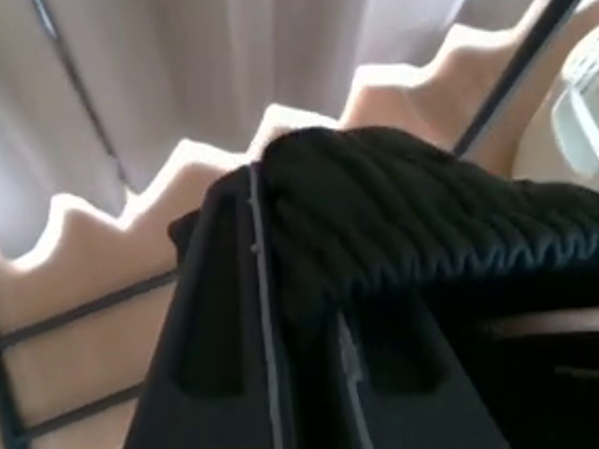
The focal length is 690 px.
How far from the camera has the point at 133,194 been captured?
1.29 metres

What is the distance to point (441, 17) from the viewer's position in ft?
4.07

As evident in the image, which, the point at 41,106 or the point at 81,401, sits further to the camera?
the point at 81,401

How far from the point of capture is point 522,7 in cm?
133.3

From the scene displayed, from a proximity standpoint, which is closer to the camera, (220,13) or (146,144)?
(220,13)

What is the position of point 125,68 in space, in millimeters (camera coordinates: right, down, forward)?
(-253, -226, 977)

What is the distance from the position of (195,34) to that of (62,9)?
0.25 metres

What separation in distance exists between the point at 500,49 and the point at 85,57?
0.90m

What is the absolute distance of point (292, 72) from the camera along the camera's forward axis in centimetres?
127.1

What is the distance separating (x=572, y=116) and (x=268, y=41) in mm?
485

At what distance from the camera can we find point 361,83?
1.42m

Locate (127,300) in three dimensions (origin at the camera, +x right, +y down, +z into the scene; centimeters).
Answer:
(-31.9, 14.0, 124.8)

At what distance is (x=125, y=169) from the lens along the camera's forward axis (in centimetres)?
119.3

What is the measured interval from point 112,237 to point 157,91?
0.33 m

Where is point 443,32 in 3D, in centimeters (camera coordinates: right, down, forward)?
(26.2, -35.5, 130.7)

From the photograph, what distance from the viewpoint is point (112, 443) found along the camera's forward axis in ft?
3.78

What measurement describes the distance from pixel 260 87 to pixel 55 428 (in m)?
0.70

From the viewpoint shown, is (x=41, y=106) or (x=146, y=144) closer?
(x=41, y=106)

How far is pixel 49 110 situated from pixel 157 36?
190mm

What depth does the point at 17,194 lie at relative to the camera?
1157 millimetres

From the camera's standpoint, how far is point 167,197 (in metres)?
1.33
